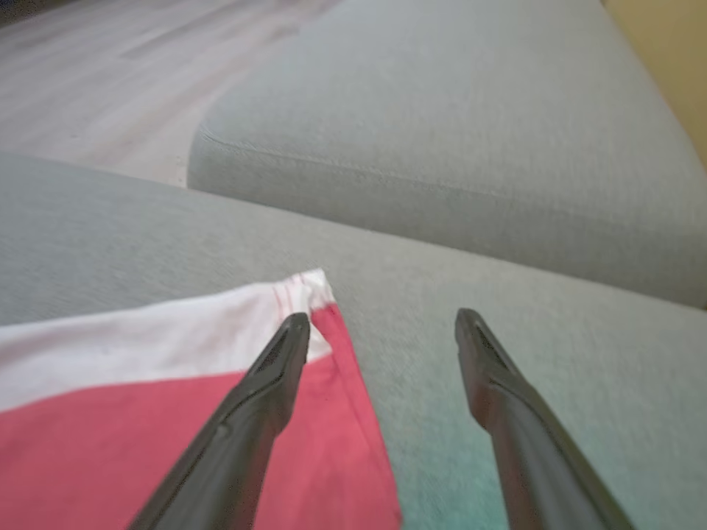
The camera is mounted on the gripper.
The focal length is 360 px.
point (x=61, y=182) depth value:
26 centimetres.
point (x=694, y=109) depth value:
48 centimetres.
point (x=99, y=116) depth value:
121 centimetres.
